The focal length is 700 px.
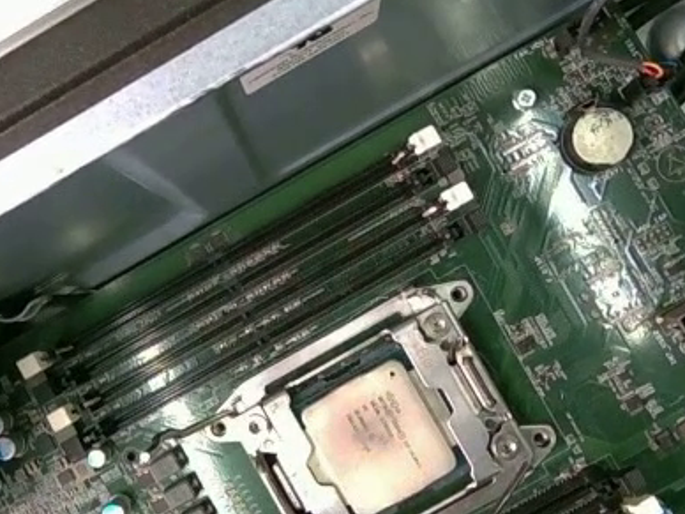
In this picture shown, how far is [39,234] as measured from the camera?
0.158 meters

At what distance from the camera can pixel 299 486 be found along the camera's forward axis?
0.231 m

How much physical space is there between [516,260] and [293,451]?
9.9cm

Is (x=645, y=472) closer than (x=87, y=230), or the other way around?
(x=87, y=230)

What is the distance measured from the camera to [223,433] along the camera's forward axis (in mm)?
236

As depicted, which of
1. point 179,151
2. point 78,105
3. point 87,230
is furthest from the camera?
point 87,230

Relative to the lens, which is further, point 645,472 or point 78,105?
point 645,472

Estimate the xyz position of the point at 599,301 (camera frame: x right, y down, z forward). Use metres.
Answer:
(0.086, 0.015, 0.243)

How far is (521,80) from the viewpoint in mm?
246

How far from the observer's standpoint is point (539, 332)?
24.2cm

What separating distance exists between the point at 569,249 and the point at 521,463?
73 millimetres

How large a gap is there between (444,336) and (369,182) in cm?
5.7

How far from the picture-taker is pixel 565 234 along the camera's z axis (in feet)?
0.800

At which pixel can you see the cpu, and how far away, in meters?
(376,445), 0.230 meters

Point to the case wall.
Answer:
[156, 143]

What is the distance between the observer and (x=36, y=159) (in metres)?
0.092

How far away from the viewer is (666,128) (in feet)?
0.809

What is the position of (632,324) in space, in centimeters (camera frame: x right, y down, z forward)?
(9.7, 2.3, 24.3)

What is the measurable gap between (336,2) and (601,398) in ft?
0.622
